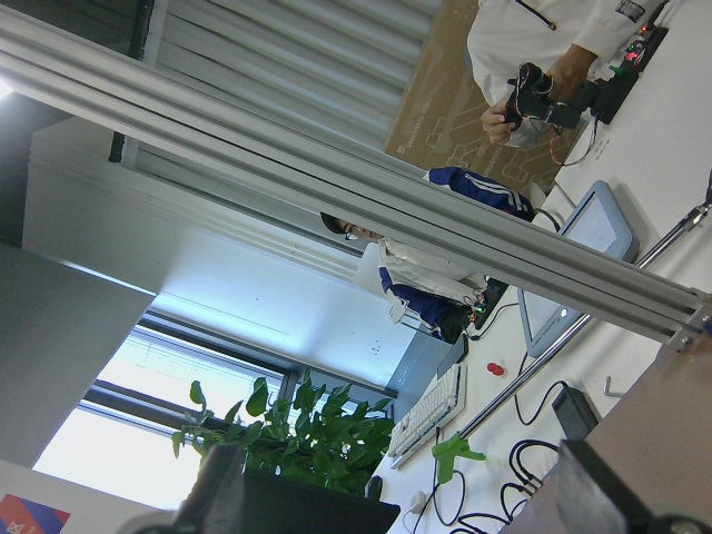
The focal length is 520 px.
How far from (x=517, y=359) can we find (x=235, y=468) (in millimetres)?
990

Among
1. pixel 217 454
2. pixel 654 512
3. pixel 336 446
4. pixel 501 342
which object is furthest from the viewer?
pixel 336 446

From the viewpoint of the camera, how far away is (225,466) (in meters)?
0.130

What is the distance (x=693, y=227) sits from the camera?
0.708 m

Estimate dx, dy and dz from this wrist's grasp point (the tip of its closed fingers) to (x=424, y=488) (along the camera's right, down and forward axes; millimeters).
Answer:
(151, 489, 1113)

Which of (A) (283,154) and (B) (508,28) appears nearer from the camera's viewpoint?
(A) (283,154)

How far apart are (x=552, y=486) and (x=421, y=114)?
245.1cm

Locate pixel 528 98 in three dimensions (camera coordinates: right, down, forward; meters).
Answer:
(0.362, -0.358, 1.098)

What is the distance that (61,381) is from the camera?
3.092m

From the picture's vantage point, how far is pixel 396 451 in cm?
148.6

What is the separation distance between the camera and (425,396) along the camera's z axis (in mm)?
1434

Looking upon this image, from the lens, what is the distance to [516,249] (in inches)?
19.85

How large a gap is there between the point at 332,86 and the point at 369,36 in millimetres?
377

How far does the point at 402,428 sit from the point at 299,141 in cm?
120.6

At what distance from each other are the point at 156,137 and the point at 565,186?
36.23 inches

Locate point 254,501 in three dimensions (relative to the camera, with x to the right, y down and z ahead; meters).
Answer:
(-0.203, 0.458, 1.010)

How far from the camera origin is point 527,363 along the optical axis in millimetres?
1010

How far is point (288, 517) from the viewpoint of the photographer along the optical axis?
103.4 centimetres

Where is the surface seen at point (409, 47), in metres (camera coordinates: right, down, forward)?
(0.312, -1.326, 3.121)

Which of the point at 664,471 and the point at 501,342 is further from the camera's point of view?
the point at 501,342

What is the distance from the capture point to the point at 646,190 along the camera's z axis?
0.846 m

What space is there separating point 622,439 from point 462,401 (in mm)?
639

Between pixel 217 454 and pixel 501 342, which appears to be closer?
pixel 217 454

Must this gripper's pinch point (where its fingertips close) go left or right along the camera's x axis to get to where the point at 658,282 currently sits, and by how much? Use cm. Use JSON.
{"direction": "right", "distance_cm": 28.9}

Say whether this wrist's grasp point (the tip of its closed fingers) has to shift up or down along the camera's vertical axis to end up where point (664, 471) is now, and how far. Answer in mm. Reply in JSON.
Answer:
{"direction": "down", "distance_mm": 151}

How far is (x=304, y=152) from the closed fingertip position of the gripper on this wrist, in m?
0.360

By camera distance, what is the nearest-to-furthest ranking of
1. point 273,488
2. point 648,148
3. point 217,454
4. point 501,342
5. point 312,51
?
point 217,454 < point 648,148 < point 273,488 < point 501,342 < point 312,51
